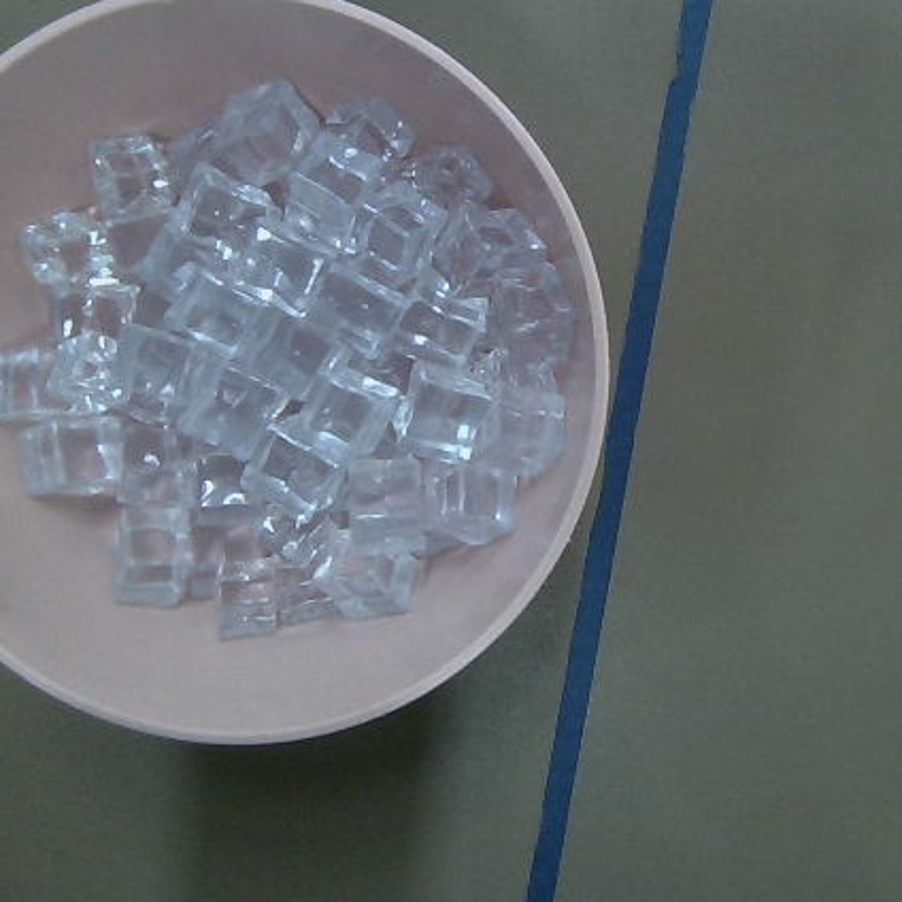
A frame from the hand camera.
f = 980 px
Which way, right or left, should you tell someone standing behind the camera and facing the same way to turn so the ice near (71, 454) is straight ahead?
Left
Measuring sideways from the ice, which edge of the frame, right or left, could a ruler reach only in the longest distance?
Right
